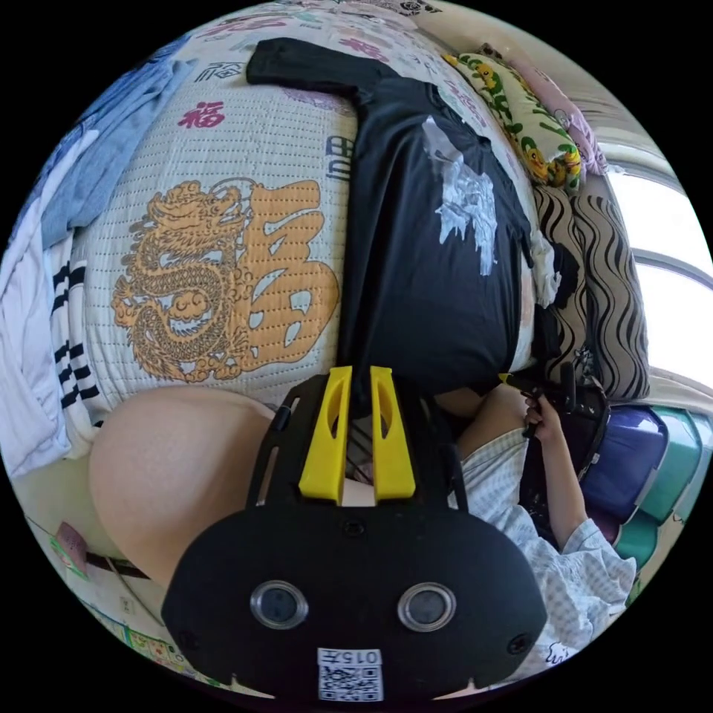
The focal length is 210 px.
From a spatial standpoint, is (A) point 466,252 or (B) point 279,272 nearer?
(B) point 279,272

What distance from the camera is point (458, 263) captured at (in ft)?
0.95

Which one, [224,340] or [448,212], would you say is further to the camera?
[448,212]

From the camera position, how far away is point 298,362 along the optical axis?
0.20m

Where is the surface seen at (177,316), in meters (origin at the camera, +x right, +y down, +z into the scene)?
(-0.145, -0.038, 0.127)

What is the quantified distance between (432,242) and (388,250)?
9.2cm

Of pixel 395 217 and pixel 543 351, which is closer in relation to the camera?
pixel 395 217

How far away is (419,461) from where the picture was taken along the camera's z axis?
69mm

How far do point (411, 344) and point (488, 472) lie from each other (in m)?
0.36

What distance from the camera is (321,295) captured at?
0.19 meters

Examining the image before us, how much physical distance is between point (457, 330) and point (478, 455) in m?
0.30

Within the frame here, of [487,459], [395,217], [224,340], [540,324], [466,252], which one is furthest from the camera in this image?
[540,324]

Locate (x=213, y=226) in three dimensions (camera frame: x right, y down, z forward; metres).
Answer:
(-0.122, -0.115, 0.126)

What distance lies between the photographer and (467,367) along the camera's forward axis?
14.87 inches

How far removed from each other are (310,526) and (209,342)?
0.16 metres

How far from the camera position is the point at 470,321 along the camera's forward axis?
0.34 meters

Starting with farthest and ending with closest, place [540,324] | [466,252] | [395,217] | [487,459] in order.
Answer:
[540,324] > [487,459] > [466,252] > [395,217]

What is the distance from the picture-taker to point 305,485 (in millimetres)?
62

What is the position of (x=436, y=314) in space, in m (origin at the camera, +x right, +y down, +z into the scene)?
(0.112, -0.072, 0.287)

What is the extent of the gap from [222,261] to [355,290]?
12.6 cm

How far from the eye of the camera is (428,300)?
0.887 feet

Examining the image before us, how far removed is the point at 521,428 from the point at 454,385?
0.25 m

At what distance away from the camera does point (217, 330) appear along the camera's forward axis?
0.490 ft
